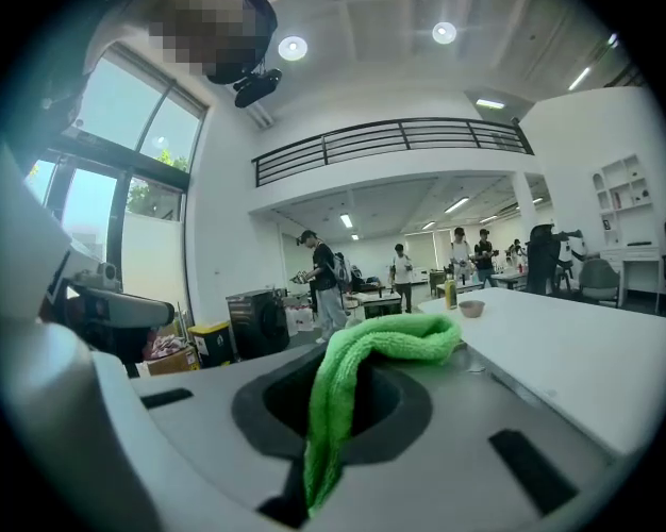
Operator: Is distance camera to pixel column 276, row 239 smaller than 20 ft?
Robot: yes
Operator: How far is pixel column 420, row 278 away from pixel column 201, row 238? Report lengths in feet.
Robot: 21.9 ft
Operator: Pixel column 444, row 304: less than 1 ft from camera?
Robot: no
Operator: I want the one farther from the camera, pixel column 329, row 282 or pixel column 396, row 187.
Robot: pixel column 396, row 187
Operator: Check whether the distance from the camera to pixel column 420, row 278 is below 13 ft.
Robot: no
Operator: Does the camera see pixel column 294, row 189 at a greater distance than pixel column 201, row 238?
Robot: yes
